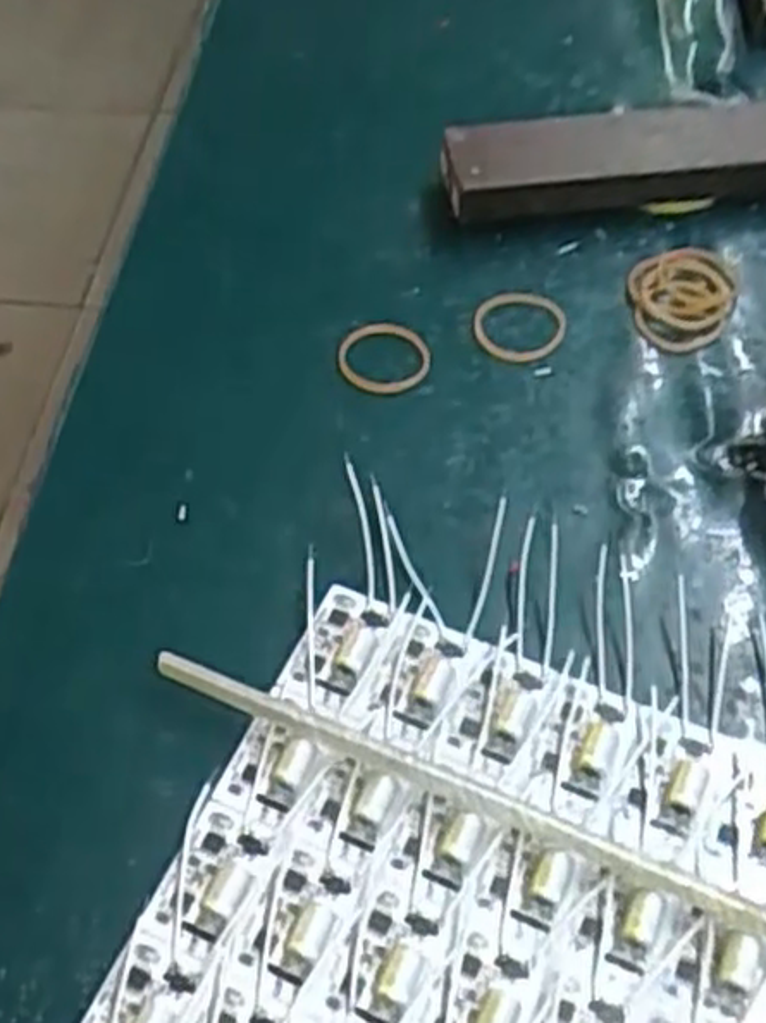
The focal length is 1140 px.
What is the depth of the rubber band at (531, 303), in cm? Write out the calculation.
Edges: (470, 327), (567, 327)
True span ≈ 3.2 cm
Span in the image = 567 − 470 = 97 px
Depth = focal length × true span ÷ span in the image = 1140 × 3.2 ÷ 97 = 37.6 cm
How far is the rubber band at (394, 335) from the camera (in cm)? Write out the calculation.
Edges: (335, 358), (432, 358)
True span ≈ 3.1 cm
Span in the image = 432 − 335 = 97 px
Depth = focal length × true span ÷ span in the image = 1140 × 3.1 ÷ 97 = 36.4 cm
